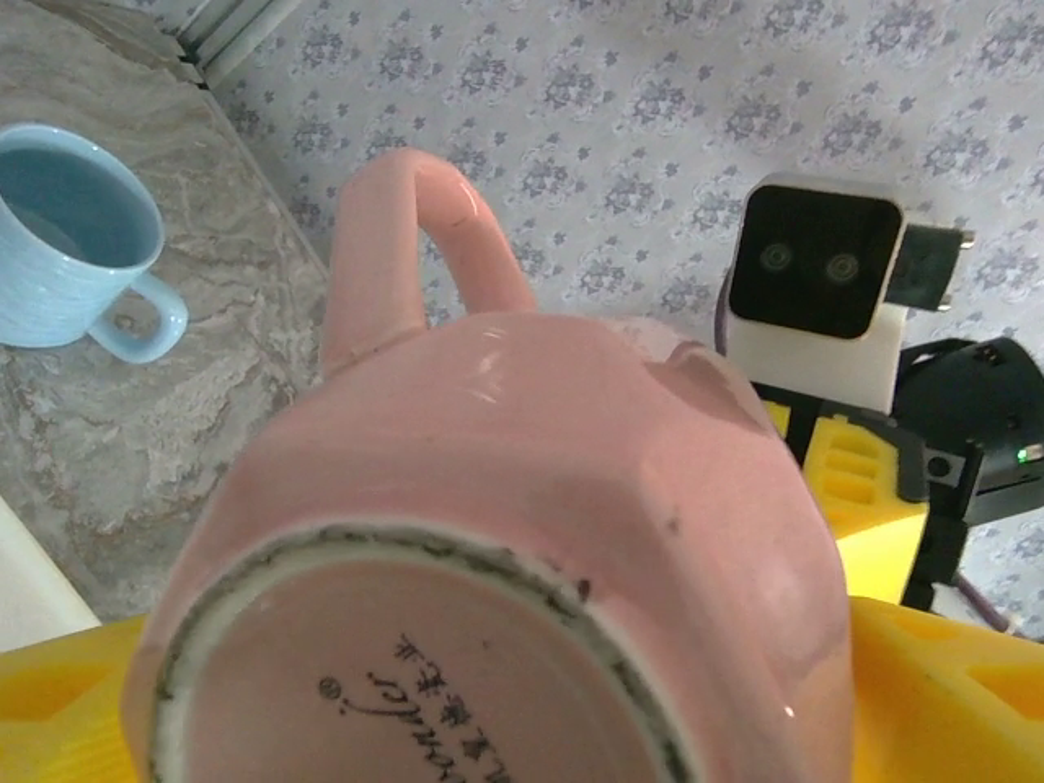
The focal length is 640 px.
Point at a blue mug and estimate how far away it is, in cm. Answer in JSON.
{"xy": [82, 224], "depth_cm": 38.4}
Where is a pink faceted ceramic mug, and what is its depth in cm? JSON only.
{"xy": [527, 553], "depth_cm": 5.1}
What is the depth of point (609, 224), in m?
0.646
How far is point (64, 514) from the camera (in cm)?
35.2
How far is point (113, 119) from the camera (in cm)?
50.3
